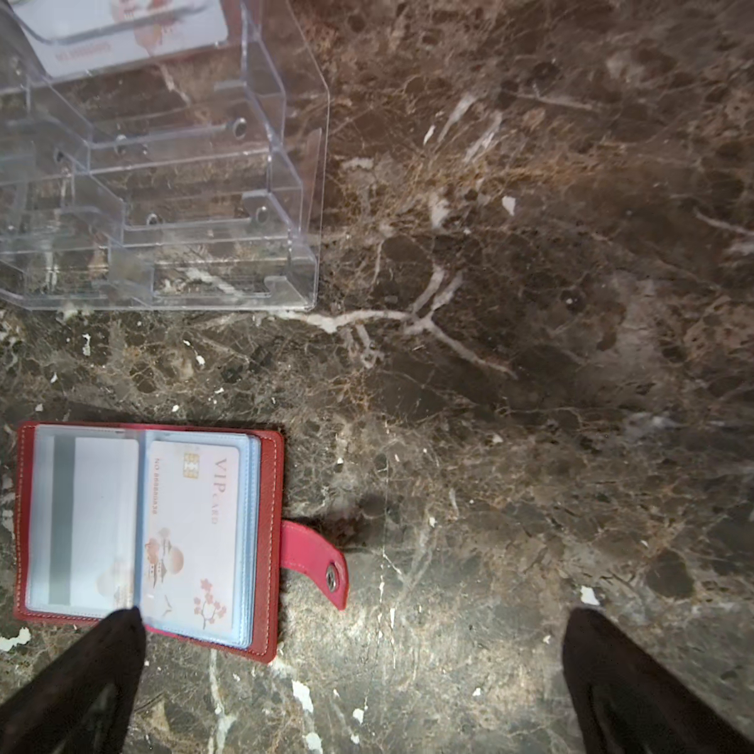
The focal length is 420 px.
<question>I want to know the distance between the gripper fingertips and the card holder @ (x=85, y=511). Answer in centimetres. Tell me briefly.</question>
<answer>The gap between the jaw tips and the card holder @ (x=85, y=511) is about 20.6cm.</answer>
